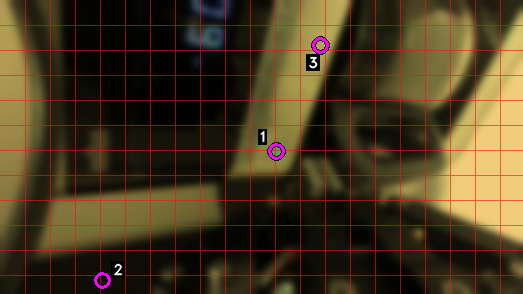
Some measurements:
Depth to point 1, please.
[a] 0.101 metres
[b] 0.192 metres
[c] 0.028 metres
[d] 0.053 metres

[b] 0.192 metres

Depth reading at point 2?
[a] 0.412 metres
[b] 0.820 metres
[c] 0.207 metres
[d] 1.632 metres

[a] 0.412 metres

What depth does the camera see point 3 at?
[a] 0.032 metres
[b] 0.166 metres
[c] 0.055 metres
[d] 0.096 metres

[b] 0.166 metres

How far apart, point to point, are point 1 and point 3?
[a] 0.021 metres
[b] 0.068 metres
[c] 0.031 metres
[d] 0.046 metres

[b] 0.068 metres

